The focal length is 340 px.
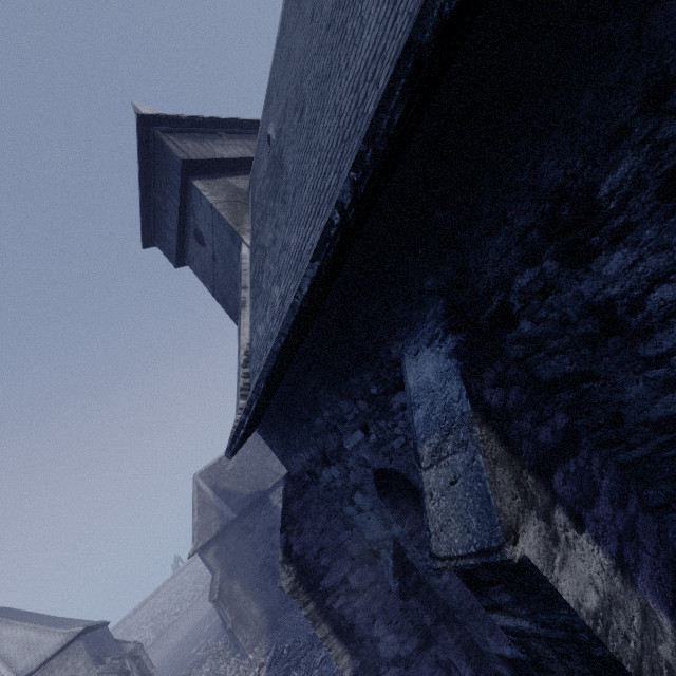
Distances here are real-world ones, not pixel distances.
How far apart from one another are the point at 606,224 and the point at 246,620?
2875cm

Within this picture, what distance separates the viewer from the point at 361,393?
3.90 meters

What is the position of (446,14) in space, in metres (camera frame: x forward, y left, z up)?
(1.54, -0.49, 1.47)

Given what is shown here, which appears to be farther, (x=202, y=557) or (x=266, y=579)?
(x=202, y=557)

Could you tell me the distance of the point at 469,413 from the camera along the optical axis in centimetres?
213

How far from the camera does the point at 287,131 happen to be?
5449 millimetres

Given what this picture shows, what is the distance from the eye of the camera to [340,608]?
5414 mm

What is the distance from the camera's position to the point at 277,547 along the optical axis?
76.9 feet

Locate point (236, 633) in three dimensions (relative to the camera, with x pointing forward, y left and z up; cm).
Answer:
(2133, 643, -1863)

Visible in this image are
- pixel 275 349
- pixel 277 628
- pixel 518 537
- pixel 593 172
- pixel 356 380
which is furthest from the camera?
pixel 277 628

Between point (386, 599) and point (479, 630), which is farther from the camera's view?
point (386, 599)

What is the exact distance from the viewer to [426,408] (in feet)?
8.43

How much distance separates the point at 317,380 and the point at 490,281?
2.58m

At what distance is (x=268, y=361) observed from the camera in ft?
12.2

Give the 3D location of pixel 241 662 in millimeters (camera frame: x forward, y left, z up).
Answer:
(20750, 5933, -19939)

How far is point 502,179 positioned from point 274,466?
27.8 meters

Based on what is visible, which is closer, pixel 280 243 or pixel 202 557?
pixel 280 243

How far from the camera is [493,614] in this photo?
2039 millimetres

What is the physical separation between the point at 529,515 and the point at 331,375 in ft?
8.64

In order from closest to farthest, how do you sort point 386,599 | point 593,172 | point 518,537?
point 518,537
point 593,172
point 386,599

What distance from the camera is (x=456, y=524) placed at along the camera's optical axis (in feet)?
6.62

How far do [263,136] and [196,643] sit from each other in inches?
2164

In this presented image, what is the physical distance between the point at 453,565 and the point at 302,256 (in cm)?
320
